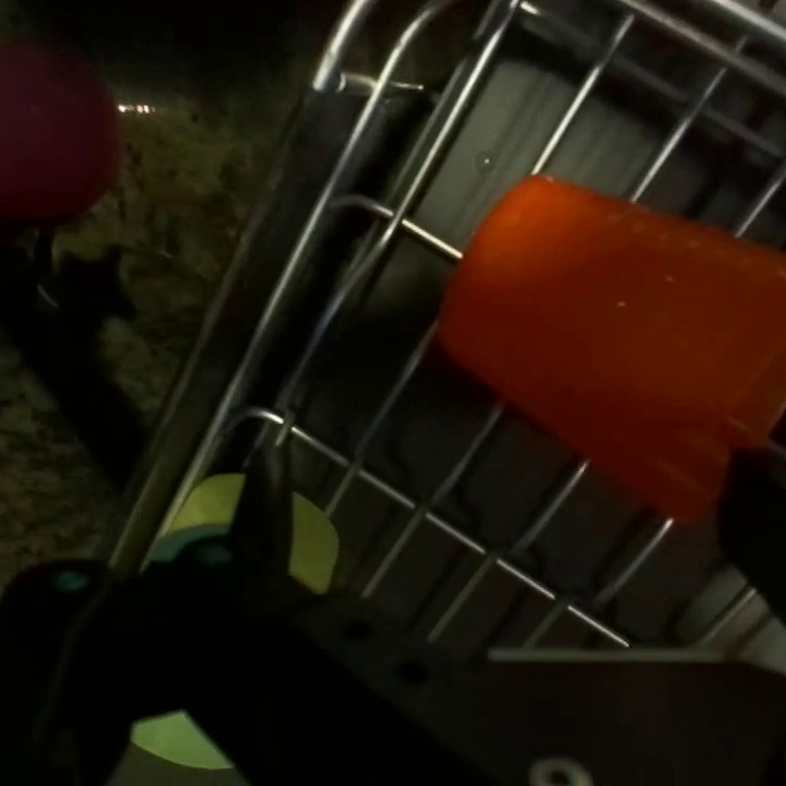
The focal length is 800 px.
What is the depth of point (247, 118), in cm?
32.6
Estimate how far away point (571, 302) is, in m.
0.20
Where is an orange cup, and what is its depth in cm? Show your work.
Position in the image: (636, 323)
Edges: (477, 232), (782, 411)
Size in pixels = √((782 - 477)² + (411 - 232)²) = 354 px
Real size ≈ 8.6 cm
Depth = focal length · real size / size in pixels = 800 · 8.6 / 354 = 19.4 cm
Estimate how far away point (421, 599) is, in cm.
32.6
